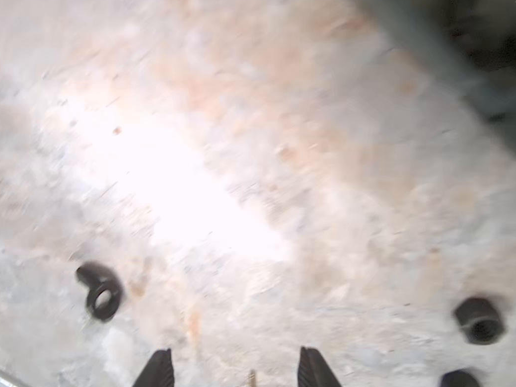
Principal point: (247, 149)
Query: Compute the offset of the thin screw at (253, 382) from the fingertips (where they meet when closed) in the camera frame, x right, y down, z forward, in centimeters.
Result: (1.4, 7.9, 13.5)
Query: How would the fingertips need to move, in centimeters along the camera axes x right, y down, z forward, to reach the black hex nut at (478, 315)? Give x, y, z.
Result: (12.9, 1.6, 8.1)
